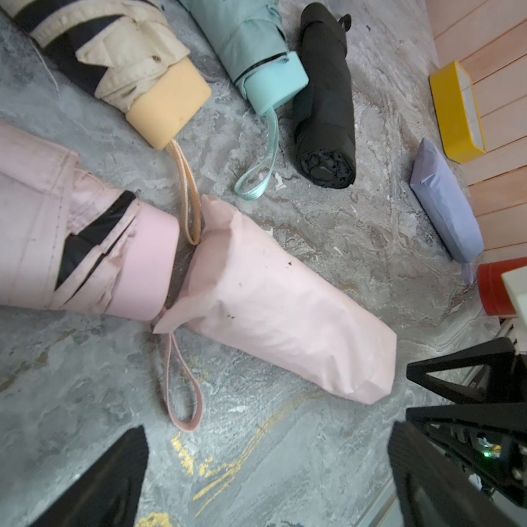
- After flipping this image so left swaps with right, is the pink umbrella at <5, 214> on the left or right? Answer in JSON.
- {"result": "right"}
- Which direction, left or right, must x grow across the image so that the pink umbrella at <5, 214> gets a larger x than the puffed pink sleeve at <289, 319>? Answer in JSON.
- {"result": "left"}
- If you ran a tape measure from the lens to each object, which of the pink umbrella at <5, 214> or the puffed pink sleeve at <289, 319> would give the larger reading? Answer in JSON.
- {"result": "the puffed pink sleeve"}
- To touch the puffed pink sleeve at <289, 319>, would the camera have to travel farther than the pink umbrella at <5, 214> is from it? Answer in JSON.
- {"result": "yes"}
